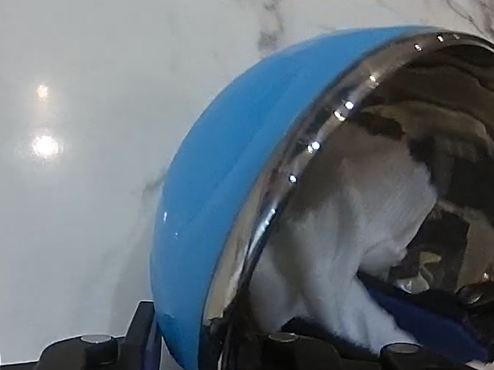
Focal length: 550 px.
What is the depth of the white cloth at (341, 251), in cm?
16.2
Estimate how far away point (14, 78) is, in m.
0.22
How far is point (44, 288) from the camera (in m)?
0.18
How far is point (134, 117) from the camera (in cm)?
22.8
